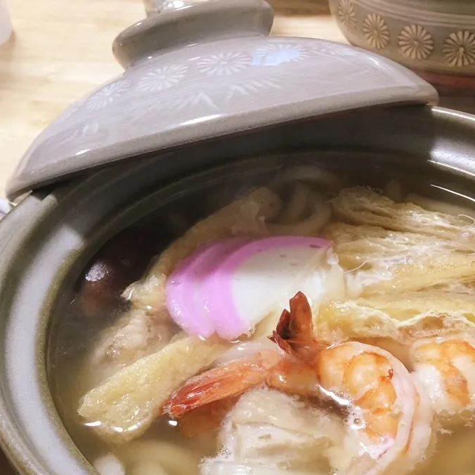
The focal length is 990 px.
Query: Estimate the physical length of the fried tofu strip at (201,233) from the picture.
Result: 6.9 cm
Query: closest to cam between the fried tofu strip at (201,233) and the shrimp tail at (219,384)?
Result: The shrimp tail
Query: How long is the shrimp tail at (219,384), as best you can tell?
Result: 4.0 cm
